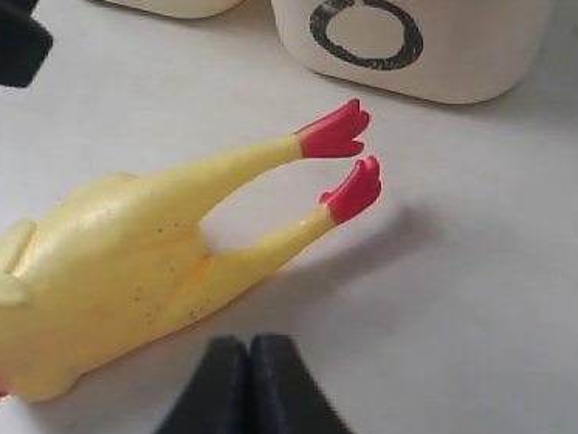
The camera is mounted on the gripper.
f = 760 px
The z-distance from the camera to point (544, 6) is 0.39 m.
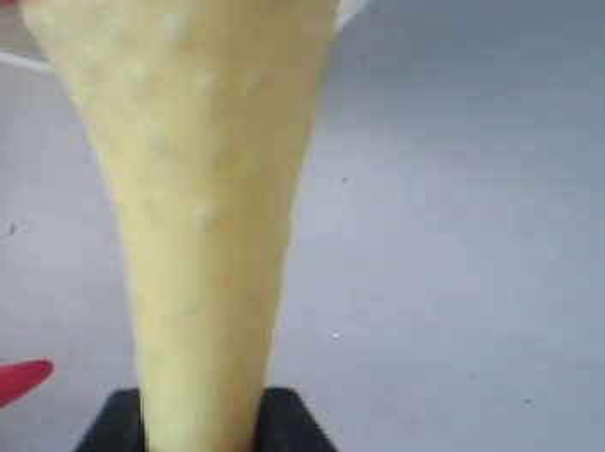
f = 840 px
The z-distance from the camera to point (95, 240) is 0.31 m.
